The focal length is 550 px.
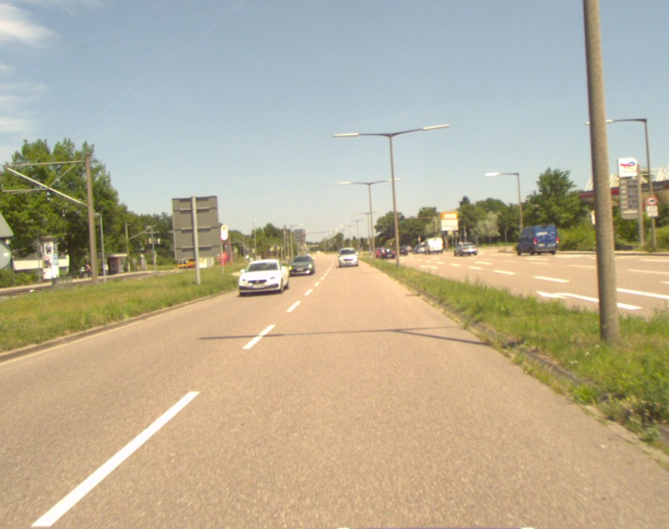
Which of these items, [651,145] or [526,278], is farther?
[651,145]

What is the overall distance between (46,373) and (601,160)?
340 inches

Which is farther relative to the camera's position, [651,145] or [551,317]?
[651,145]

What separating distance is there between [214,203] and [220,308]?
11.5 meters

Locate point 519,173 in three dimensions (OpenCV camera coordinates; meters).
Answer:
(20.78, -10.19, 60.34)

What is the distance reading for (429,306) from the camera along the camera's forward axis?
49.6 feet

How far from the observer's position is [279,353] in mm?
9408

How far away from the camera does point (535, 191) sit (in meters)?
63.8

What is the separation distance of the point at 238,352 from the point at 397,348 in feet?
9.26

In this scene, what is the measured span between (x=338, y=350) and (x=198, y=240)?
809 inches

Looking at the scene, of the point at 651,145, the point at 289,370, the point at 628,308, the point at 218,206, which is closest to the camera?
the point at 289,370

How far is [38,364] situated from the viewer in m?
9.70

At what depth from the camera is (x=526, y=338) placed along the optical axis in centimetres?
827

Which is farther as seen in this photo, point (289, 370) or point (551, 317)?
point (551, 317)

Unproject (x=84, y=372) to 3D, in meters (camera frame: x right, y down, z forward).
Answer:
(-3.91, 1.69, 8.72)

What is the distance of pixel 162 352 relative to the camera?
10.1m

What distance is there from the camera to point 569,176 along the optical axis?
6335cm

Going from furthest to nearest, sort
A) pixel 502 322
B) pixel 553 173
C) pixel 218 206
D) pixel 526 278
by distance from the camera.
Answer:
pixel 553 173, pixel 218 206, pixel 526 278, pixel 502 322

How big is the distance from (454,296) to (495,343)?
7275 millimetres

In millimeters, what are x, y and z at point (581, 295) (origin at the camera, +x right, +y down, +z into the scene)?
(7098, 861, 15538)

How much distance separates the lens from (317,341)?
10313 millimetres

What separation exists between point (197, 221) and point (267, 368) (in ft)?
70.8

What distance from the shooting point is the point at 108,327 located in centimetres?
1340
